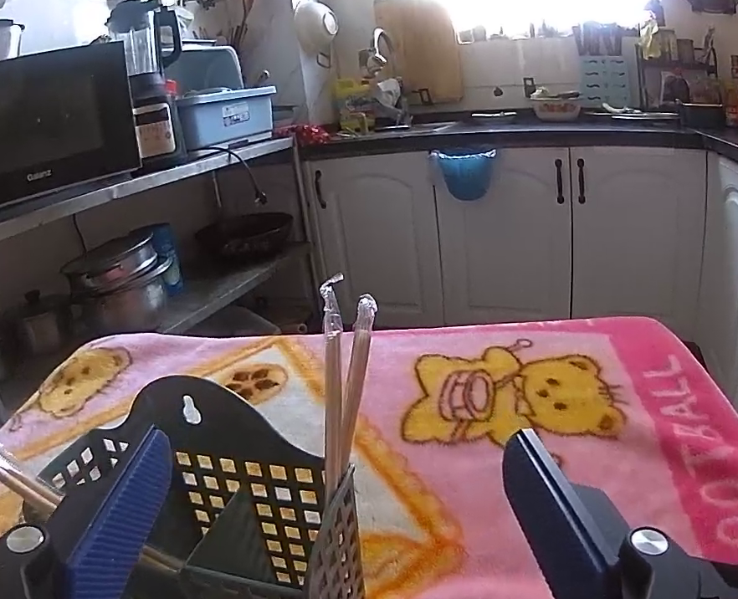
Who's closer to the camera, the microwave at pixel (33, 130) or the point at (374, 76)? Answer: I'd say the microwave at pixel (33, 130).
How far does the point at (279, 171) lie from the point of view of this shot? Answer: That's 1640 millimeters.
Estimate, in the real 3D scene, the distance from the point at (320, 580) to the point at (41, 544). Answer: Around 153 millimeters, point to point.
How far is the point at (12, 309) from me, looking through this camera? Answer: Estimated at 1036 millimeters.
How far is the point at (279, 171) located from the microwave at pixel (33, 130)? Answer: About 976 millimeters.
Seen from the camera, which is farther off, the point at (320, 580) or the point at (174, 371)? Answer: The point at (174, 371), I'd say.
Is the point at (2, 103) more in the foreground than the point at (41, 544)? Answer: no
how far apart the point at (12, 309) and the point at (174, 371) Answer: The distance is about 766 millimeters.
